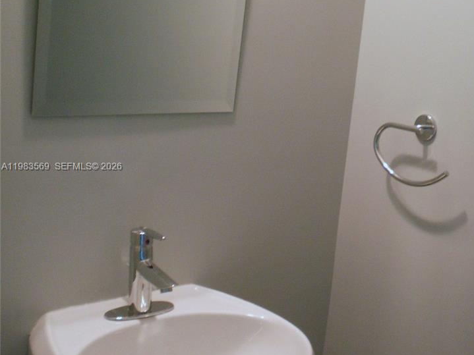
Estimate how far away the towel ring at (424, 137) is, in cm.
180.3
